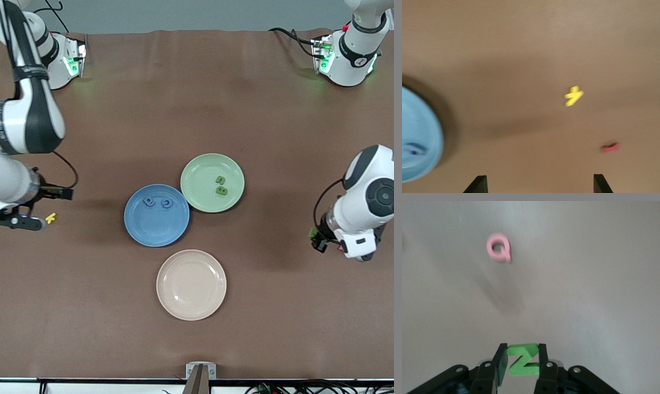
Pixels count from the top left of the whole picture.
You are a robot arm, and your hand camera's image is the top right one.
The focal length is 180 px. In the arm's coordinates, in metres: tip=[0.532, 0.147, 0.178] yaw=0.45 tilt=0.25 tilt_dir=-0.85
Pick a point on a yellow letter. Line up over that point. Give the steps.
Yellow letter: at (574, 96)
Going straight down, the gripper lands at: (538, 110)
Error right in the image ≈ 0.064 m
Error up in the image ≈ 0.028 m
Image right, in the arm's axes = (cos(yaw), sin(yaw)) = (cos(0.45), sin(0.45)) = (0.900, 0.435)
Image up, in the arm's axes = (-sin(yaw), cos(yaw)) = (-0.435, 0.900)
Move = error right × image right + error up × image up = 0.064 × (0.900, 0.435) + 0.028 × (-0.435, 0.900) = (0.045, 0.053) m
Goal = tip + move = (0.532, 0.147) + (0.045, 0.053) = (0.577, 0.200) m
Length of the move = √(0.045² + 0.053²) = 0.070 m
Lined up already (within 0.02 m)? 0.070 ≥ 0.02, so no
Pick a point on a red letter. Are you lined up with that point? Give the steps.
Red letter: at (610, 147)
Going straight down, the gripper lands at: (538, 110)
Error right in the image ≈ 0.145 m
Error up in the image ≈ -0.088 m
Image right, in the arm's axes = (cos(yaw), sin(yaw)) = (cos(0.45), sin(0.45)) = (0.900, 0.435)
Image up, in the arm's axes = (-sin(yaw), cos(yaw)) = (-0.435, 0.900)
Move = error right × image right + error up × image up = 0.145 × (0.900, 0.435) + (-0.088) × (-0.435, 0.900) = (0.169, -0.016) m
Goal = tip + move = (0.532, 0.147) + (0.169, -0.016) = (0.701, 0.131) m
Length of the move = √(0.169² + (-0.016)²) = 0.170 m
Lined up (within 0.02 m)? 0.170 ≥ 0.02, so no
